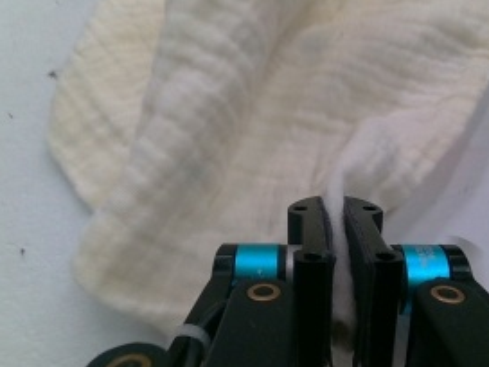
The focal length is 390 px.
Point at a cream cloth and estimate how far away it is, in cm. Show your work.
Location: (248, 103)
Edge pixels: (60, 163), (435, 163)
Size in pixels = 435 − 60 = 375 px
Actual size ≈ 13.5 cm
Depth = focal length × actual size ÷ size in pixels = 390 × 13.5 ÷ 375 = 14.0 cm
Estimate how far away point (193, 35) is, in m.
0.121
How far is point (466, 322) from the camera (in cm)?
6.2
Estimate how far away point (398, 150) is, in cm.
13.3
